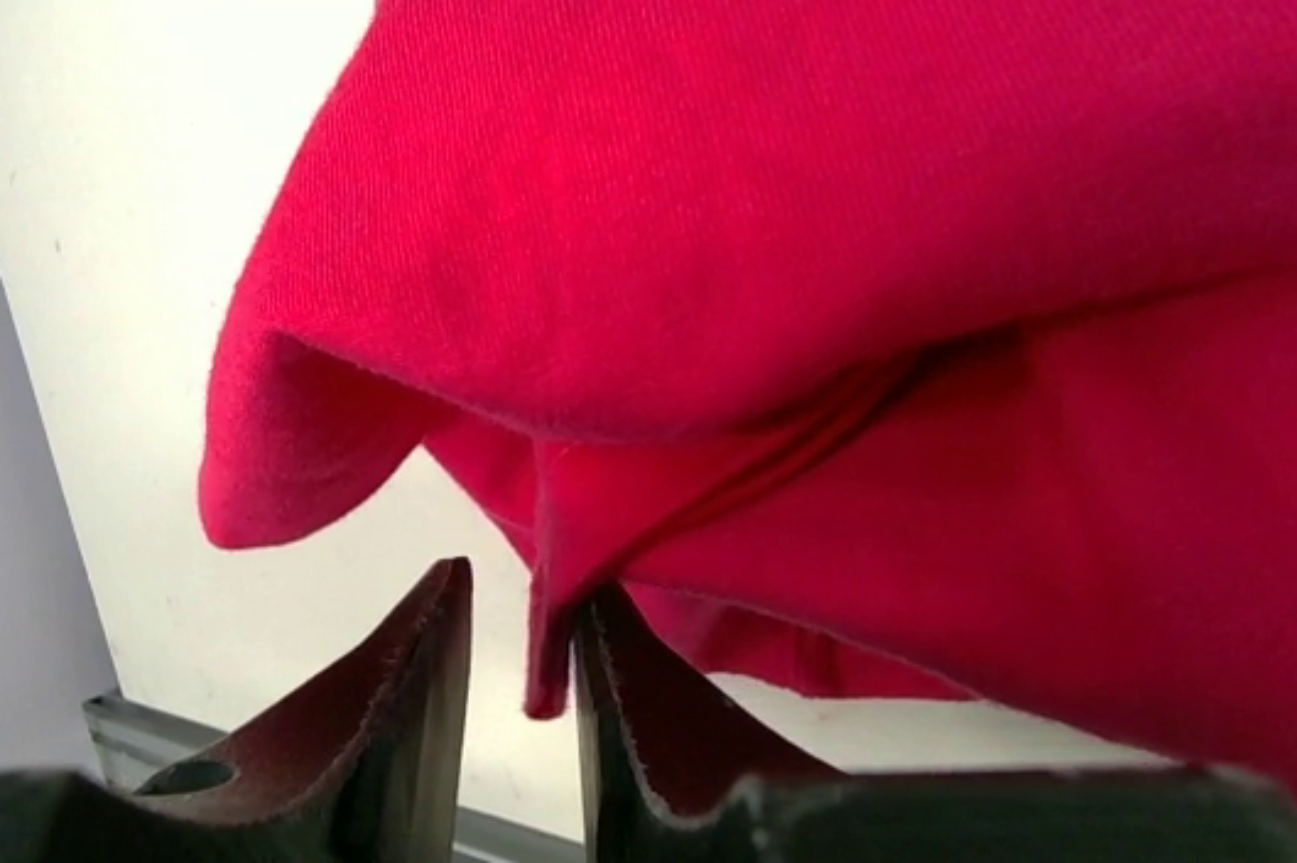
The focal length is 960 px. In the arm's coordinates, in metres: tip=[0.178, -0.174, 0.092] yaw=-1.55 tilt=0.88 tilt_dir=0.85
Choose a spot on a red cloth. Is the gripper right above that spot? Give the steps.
Red cloth: pixel (822, 214)
Where the gripper would land: (789, 449)
Offset right in the image ≈ 0.055 m
Offset up in the image ≈ 0.060 m
Image right, in the arm's axes = (cos(yaw), sin(yaw)) = (cos(-1.55), sin(-1.55)) = (0.021, -1.000)
Image up, in the arm's axes = (-sin(yaw), cos(yaw)) = (1.000, 0.021)
Move = offset right × image right + offset up × image up = 0.055 × (0.021, -1.000) + 0.060 × (1.000, 0.021) = (0.061, -0.054) m
Target = tip + move = (0.178, -0.174) + (0.061, -0.054) = (0.239, -0.228) m
Distance to move = √(0.061² + (-0.054)²) = 0.081 m
Lined up (within 0.02 m)? 0.081 ≥ 0.02, so no
